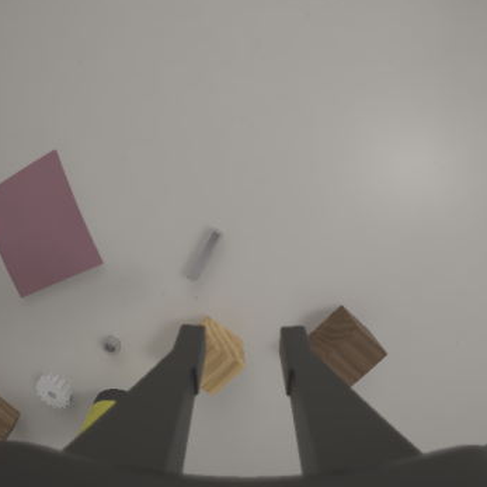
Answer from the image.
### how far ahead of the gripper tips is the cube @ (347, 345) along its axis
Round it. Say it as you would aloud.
Six centimetres.

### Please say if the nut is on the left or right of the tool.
Left.

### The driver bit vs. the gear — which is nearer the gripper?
The driver bit.

